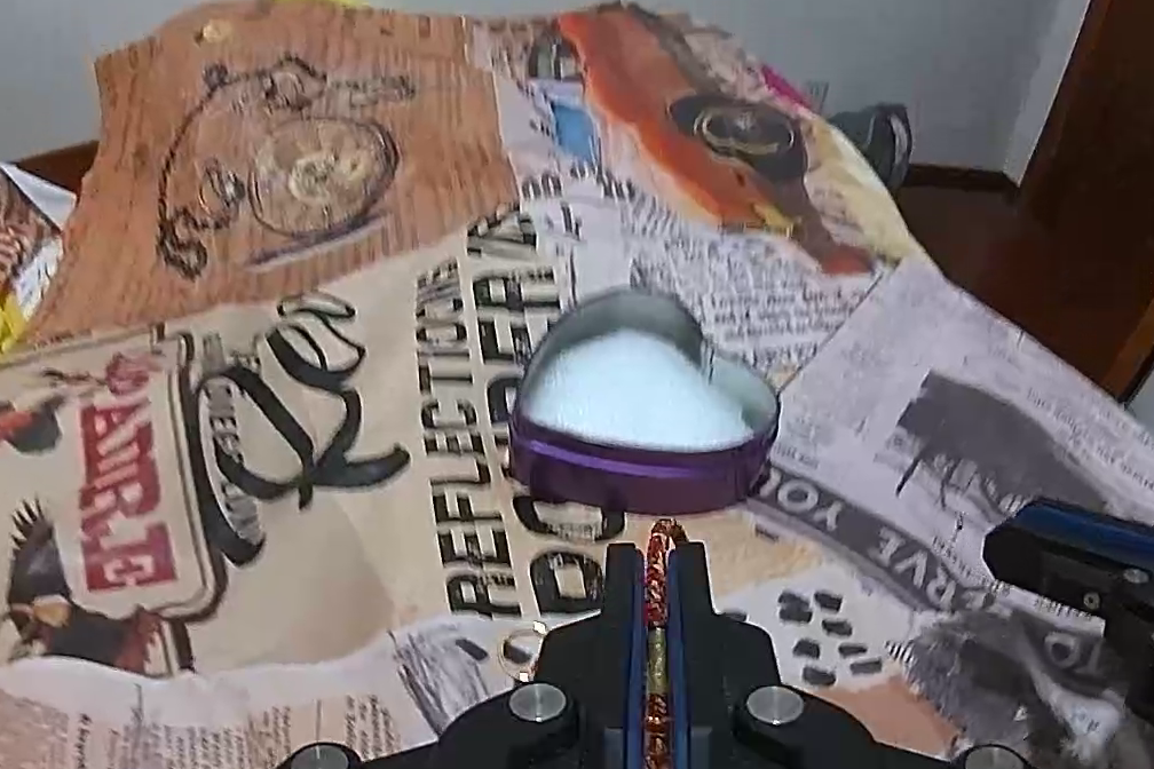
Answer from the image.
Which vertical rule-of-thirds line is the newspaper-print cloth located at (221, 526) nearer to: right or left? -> left
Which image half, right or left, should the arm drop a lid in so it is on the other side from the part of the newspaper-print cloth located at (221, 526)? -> right
